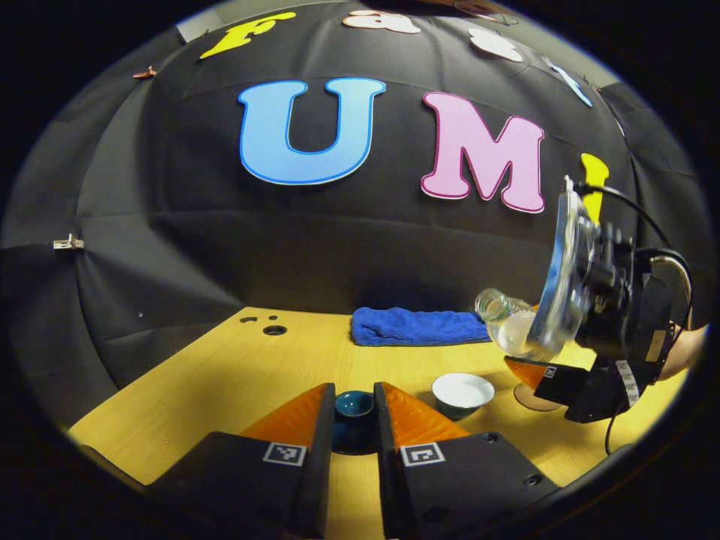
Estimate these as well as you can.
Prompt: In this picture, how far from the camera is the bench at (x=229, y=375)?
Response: 29.8 cm

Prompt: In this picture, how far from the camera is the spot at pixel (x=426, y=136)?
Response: 44.0 cm

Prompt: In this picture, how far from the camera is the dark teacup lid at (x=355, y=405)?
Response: 11.7 cm

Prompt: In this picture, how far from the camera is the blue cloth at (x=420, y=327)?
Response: 52.3 cm

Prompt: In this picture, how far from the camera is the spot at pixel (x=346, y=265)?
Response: 55.9 cm

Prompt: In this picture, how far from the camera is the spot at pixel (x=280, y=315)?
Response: 60.0 cm

